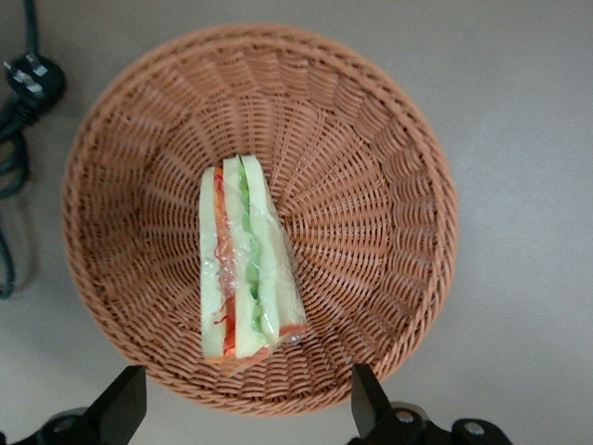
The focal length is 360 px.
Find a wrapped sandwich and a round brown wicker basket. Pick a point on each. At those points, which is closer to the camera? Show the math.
Wrapped sandwich: pixel (243, 278), depth: about 21.7 cm
Round brown wicker basket: pixel (371, 185), depth: about 29.0 cm
Depths: 21.7 < 29.0
Closer: wrapped sandwich
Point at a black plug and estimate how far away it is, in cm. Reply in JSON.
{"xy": [32, 79], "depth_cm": 28.3}
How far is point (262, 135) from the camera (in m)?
0.291
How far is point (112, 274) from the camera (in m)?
0.295
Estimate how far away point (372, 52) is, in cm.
28.5
